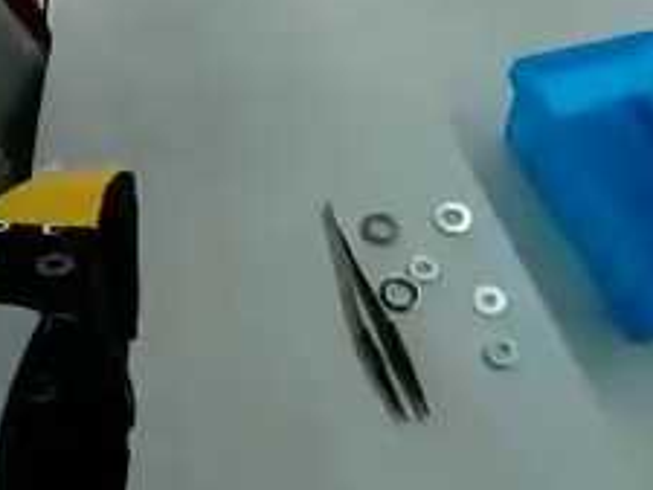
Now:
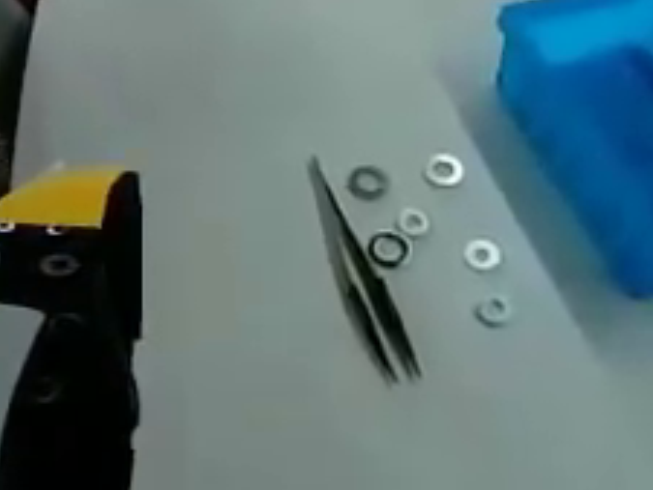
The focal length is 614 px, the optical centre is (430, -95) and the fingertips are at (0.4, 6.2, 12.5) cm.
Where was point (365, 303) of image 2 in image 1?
[377, 346]
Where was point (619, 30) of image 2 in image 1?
[625, 82]
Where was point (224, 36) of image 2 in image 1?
[234, 75]
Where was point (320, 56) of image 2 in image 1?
[331, 101]
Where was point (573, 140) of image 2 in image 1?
[581, 191]
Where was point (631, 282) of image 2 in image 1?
[632, 326]
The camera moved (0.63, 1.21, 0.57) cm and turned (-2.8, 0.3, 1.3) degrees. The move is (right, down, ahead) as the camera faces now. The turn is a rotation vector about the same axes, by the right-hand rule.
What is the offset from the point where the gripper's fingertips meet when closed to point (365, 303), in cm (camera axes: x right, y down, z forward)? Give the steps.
Same point in image 1: (377, 346)
Lens distortion: noticeable, but triangulation still works here
Without the rotation = (377, 346) rotated by (2.8, -0.3, -1.3) degrees = (385, 303)
Shift in x = 385 - 365 = 20 px
Pixels from centre = 385 - 430 = -45 px
Depth = (focal length × move right - pixels from centre × move ahead) / shift = (614 × 0.63 - (-45) × 0.57) / 20 = (386.82 - (-25.65)) / 20 = 412.47 / 20 = 20.6 cm
Right of the camera ≈ -2.6 cm
Down from the camera ≈ 15.8 cm
From the fingertips = (right, down, depth) - fingertips = (-2.6, 15.8, 20.6) - (0.4, 6.2, 12.5) = (-3.0, 9.6, 8.1) cm
Is that point where the fingertips would close? no
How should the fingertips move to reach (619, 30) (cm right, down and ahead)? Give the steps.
Same point in image 1: (625, 82)
Lens distortion: too large to triangulate
Estimated depth ≈ 36.1 cm
Right of the camera ≈ 11.7 cm
Down from the camera ≈ 7.7 cm
From the fingertips = (right, down, depth) - fingertips = (11.7, 7.7, 36.1) - (0.4, 6.2, 12.5) = (11.3, 1.5, 23.6) cm
Is that point where the fingertips would close? no
